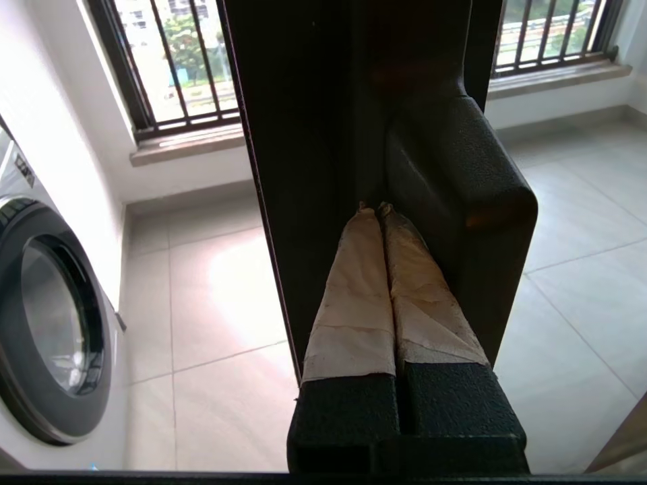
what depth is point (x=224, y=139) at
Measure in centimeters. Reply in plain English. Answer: The photo places point (x=224, y=139) at a depth of 182 centimetres.
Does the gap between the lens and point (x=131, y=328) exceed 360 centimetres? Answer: nope
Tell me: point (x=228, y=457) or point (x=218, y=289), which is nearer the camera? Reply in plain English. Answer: In the comparison between point (x=228, y=457) and point (x=218, y=289), the closer to the camera is point (x=228, y=457).
